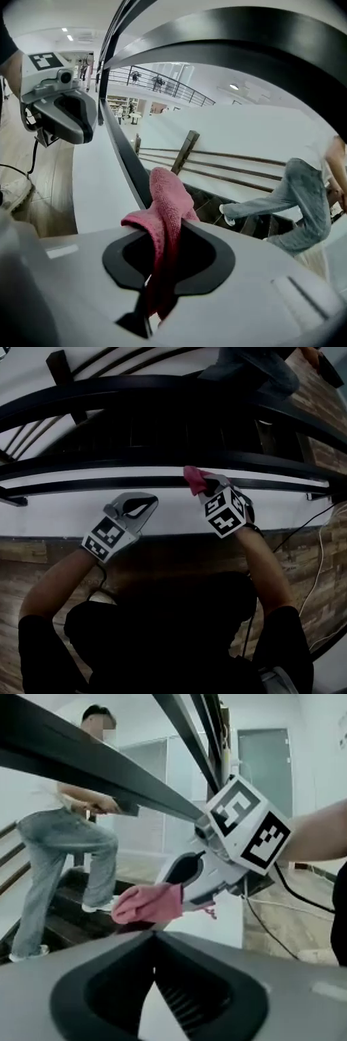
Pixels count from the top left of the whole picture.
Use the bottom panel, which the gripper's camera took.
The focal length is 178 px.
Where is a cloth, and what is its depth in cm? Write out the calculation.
Location: (146, 903)
Opposite edges: (113, 904), (181, 903)
Apparent size = sqrt((181 - 113)^2 + (904 - 903)^2) = 68 px
True size: about 8.4 cm
Depth = focal length * true size / apparent size = 178 * 8.4 / 68 = 22.0 cm
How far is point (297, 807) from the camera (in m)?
2.136
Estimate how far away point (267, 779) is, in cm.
233.0
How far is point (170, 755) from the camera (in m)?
2.930
